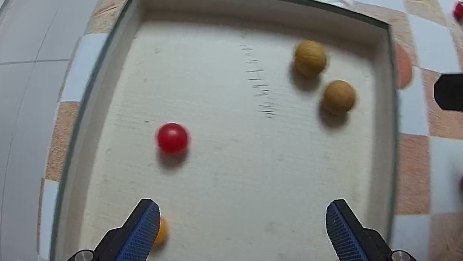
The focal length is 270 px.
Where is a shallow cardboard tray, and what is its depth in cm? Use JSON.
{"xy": [390, 112], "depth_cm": 16.7}
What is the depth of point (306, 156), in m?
0.18
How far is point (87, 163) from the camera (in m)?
0.17
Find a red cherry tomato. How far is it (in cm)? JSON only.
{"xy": [173, 138], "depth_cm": 16.2}
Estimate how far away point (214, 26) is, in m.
0.20
